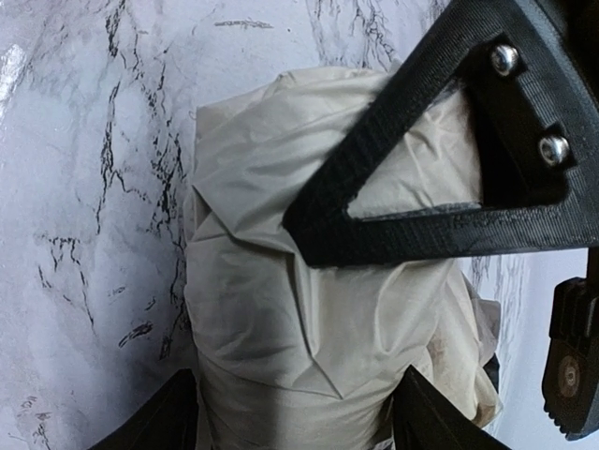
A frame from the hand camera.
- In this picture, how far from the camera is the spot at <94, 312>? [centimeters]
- Approximately 8.2 cm.
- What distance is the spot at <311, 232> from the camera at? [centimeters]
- Approximately 7.0 cm.
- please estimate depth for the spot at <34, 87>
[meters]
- Approximately 0.069 m.
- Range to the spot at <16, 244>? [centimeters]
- Approximately 6.8 cm.
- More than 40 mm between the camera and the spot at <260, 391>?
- Yes.
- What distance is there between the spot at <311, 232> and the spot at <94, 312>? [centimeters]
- Approximately 6.9 cm.
